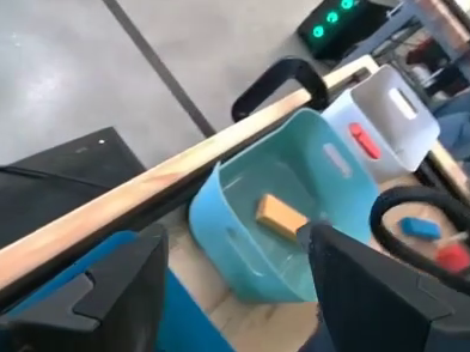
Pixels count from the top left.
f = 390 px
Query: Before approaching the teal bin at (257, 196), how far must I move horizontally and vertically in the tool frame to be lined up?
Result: 0.041 meters right; 0.115 meters down
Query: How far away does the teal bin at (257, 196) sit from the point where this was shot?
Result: 0.434 meters
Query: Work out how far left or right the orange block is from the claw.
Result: 0.064 meters right
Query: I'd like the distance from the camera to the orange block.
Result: 0.419 meters
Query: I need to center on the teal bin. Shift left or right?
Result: right
